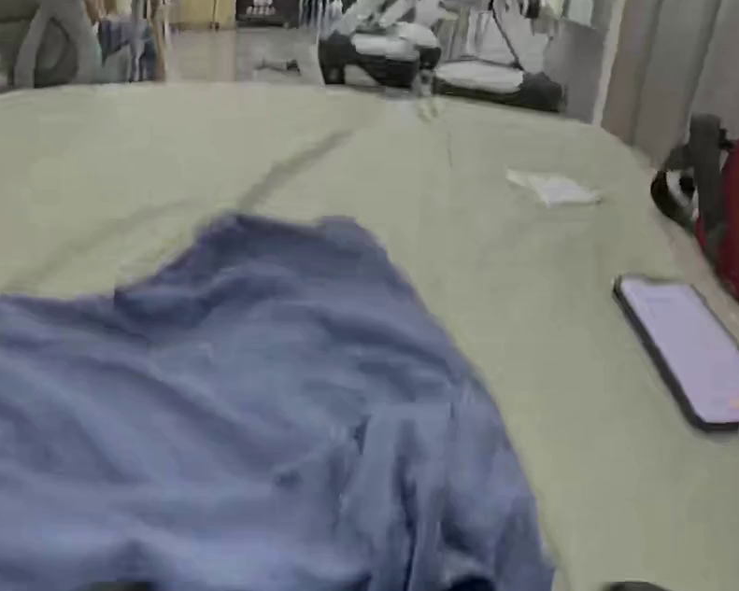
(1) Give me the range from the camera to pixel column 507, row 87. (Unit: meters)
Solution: 2.635
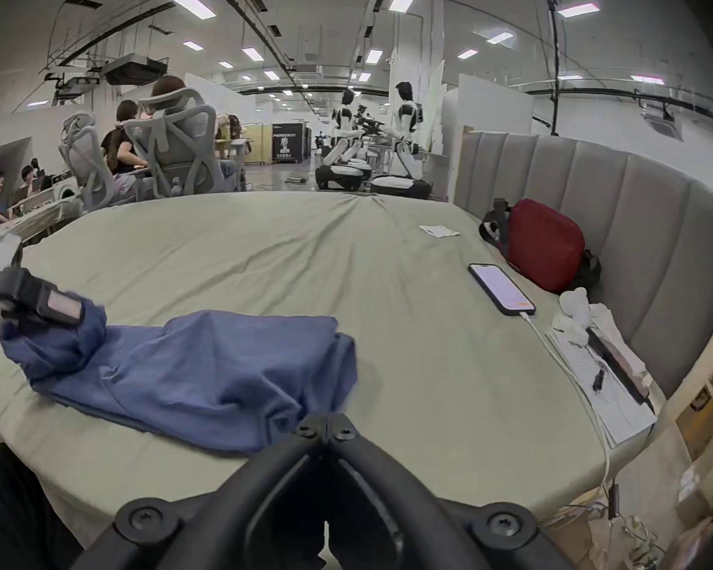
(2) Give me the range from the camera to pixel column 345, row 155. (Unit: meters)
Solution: 3.732
